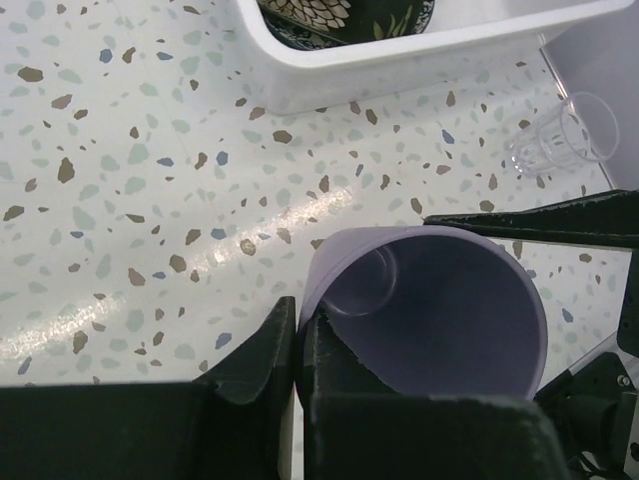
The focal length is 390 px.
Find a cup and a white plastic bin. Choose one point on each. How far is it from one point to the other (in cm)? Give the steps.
Cup: pixel (431, 305), depth ≈ 20.5 cm
White plastic bin: pixel (473, 35), depth ≈ 33.8 cm
Offset across the image ≈ 22.7 cm
Depth offset = 33.8 − 20.5 = 13.3 cm
Distance = √(offset across the image² + depth offset²) = √(22.7² + 13.3²) = 26.3 cm
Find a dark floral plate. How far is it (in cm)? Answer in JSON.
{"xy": [294, 35], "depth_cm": 39.4}
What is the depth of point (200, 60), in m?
0.423
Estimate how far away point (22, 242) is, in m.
0.355
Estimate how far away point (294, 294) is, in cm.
41.1
